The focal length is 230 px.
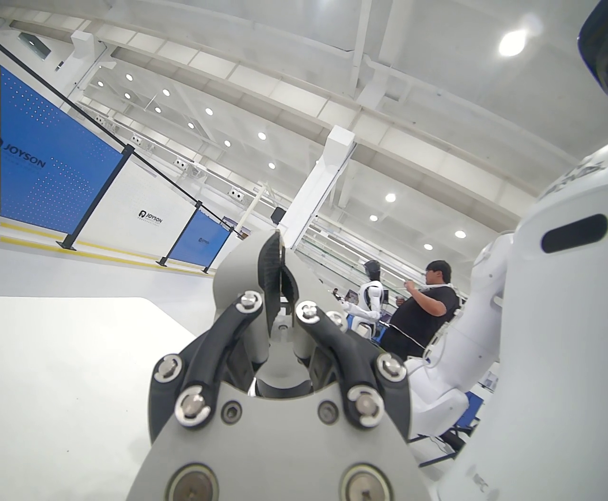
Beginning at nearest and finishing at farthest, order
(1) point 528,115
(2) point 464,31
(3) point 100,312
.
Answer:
(3) point 100,312, (2) point 464,31, (1) point 528,115

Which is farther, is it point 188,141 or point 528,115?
point 188,141

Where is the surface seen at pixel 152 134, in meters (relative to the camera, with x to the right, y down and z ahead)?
(-3.852, -3.390, 6.266)

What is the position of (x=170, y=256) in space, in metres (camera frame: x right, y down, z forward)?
(-1.854, 0.052, 3.568)

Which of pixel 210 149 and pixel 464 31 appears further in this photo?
pixel 210 149

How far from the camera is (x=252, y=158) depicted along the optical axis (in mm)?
6283

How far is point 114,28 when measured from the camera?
4.700 m

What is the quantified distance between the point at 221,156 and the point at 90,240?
193.75 inches

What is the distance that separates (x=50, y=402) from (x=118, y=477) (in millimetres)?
137

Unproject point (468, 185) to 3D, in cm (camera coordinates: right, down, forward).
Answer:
(266.8, -99.6, 323.0)

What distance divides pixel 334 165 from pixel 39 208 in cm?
360.4

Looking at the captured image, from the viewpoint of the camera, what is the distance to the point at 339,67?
3203 millimetres

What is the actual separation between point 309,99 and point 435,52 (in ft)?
6.513

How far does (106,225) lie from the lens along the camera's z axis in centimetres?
238.1

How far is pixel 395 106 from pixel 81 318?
4141 mm

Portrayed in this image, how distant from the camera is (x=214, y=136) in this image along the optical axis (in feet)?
20.281

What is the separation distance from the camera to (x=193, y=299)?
2986 mm

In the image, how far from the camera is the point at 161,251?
3.361 m

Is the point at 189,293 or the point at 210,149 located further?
the point at 210,149

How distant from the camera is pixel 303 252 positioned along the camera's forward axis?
6.358 meters

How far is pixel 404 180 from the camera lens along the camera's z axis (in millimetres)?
4005

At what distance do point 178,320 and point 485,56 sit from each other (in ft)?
13.678

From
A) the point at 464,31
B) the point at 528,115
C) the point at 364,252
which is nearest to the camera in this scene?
the point at 464,31
